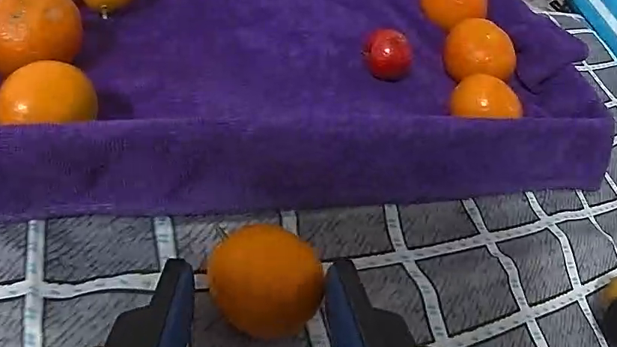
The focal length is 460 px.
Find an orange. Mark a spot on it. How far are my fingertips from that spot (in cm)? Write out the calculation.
Where the fingertips would meet: at (256, 276), depth ≈ 13.1 cm
Orange: at (263, 273), depth ≈ 11.4 cm
Ahead = object depth - fingertip depth = 11.4 - 13.1 = -1.7 cm
Right of the fingertips ≈ 0.2 cm
Down from the fingertips ≈ -0.5 cm
Distance = sqrt(ahead^2 + right^2 + down^2) = sqrt((-1.7)^2 + 0.2^2 + (-0.5)^2) = 1.8 cm
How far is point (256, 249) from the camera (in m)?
0.118
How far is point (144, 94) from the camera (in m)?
0.177
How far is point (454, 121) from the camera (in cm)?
15.6
